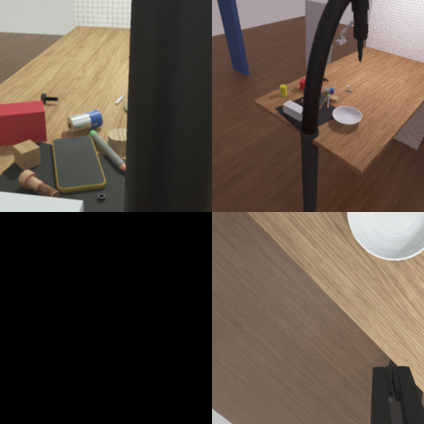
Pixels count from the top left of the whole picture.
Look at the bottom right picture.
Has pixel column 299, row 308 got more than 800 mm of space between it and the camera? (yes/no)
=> Yes
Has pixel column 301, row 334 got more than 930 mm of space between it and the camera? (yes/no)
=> Yes
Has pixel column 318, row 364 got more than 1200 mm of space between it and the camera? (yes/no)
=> Yes
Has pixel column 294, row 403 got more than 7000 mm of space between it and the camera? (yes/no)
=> No
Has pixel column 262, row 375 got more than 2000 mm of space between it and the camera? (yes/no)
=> Yes
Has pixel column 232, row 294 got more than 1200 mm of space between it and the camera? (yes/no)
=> Yes
